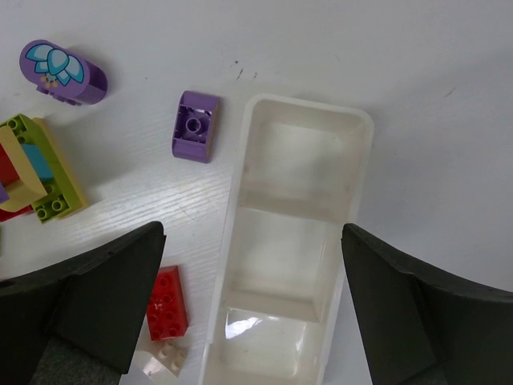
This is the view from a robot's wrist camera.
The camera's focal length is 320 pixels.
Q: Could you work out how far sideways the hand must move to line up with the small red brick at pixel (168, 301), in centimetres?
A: left by 8.2 centimetres
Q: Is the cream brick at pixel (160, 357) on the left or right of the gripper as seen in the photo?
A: left
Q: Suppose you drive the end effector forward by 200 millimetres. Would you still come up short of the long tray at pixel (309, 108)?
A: nope
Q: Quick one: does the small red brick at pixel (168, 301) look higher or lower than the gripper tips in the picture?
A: lower
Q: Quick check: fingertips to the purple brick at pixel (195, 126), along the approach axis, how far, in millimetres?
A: 147 millimetres
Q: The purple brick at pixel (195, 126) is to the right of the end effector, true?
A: nope
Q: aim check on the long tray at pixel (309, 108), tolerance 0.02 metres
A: nope
